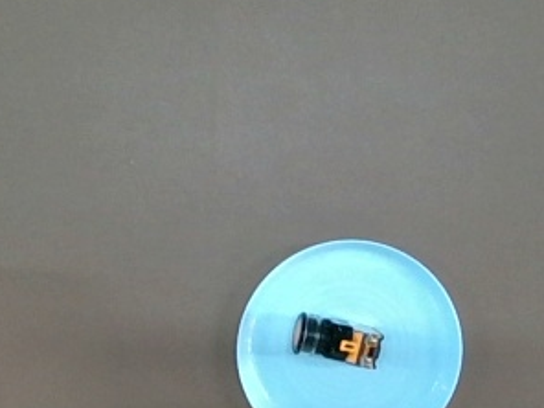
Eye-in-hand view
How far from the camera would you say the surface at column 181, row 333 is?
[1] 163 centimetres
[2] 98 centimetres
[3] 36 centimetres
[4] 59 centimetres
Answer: 4
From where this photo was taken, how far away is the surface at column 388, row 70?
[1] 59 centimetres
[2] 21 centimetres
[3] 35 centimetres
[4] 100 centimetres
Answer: 1
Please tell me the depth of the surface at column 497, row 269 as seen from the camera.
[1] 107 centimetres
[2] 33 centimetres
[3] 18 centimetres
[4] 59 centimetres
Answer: 4
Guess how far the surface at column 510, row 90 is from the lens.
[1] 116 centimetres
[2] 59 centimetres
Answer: 2
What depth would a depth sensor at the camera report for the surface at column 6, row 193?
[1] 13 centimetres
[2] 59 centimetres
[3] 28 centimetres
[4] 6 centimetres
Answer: 2
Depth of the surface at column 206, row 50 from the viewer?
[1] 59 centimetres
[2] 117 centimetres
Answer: 1
